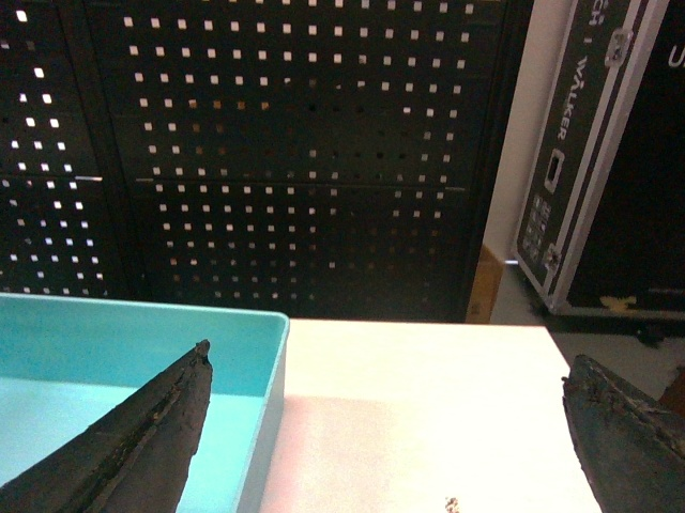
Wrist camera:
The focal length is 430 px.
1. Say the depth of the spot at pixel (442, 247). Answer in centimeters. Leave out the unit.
81.5
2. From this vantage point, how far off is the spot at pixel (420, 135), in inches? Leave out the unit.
27.9
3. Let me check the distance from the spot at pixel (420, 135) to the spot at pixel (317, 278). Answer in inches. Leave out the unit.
12.9
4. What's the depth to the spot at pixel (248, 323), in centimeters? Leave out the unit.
38.6
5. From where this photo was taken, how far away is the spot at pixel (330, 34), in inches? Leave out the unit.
24.7
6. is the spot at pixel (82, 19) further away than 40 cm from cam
Yes.
